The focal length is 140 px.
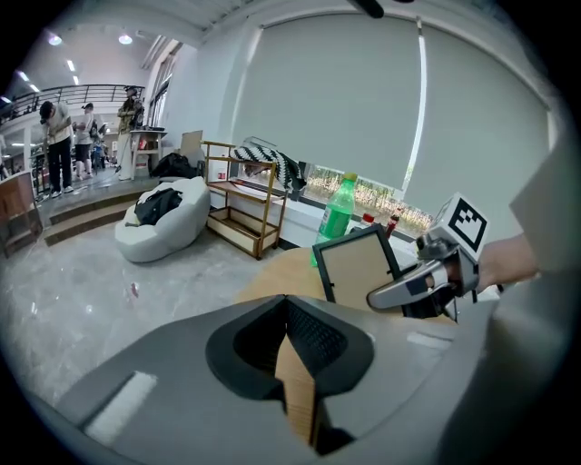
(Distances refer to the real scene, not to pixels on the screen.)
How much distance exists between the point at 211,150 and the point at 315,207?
4.375 ft

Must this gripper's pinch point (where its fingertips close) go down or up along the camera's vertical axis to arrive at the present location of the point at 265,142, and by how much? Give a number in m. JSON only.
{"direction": "up", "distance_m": 0.629}

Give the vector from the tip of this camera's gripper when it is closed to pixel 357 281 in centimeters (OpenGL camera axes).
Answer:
(7.8, -1.0, -4.6)

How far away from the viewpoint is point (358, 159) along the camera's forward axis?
907mm

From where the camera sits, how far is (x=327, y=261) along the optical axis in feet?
0.559

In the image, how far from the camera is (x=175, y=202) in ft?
2.883

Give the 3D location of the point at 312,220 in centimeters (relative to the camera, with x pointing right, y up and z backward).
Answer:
(18.0, 8.0, -102.2)

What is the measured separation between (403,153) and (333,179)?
601 millimetres

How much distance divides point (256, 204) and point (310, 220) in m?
0.539

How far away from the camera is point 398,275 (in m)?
0.140

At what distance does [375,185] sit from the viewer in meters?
0.968

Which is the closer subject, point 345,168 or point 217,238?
point 345,168

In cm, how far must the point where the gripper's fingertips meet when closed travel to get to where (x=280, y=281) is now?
18.5

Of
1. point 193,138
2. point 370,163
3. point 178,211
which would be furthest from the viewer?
point 193,138

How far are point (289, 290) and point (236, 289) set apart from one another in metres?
0.632

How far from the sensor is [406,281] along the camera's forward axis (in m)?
0.122

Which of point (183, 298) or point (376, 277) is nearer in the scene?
point (376, 277)

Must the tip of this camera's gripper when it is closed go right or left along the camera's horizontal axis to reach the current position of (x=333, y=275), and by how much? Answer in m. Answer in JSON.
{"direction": "right", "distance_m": 0.049}

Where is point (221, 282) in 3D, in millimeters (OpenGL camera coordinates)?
(-417, -325, -773)

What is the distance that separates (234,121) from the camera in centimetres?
127.1

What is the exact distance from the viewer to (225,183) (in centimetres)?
112.5

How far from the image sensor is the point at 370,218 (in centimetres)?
31.1

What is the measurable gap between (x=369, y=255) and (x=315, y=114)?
4.134ft

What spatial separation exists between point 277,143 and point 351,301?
1365 mm

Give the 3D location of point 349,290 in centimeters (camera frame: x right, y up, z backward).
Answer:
(7.7, -7.5, -15.7)

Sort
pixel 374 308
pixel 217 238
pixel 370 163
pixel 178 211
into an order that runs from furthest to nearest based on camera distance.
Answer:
pixel 217 238 → pixel 370 163 → pixel 178 211 → pixel 374 308

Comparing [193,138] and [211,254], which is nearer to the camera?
[211,254]
